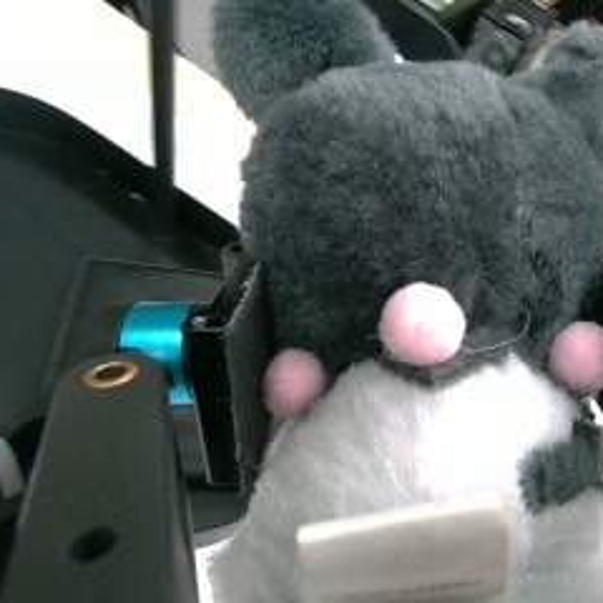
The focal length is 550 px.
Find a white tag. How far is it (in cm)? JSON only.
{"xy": [425, 551], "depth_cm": 6.4}
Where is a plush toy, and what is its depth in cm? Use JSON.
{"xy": [430, 167], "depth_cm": 8.4}
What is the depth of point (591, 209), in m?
0.093
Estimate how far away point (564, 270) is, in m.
0.091
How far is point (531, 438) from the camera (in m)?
0.081
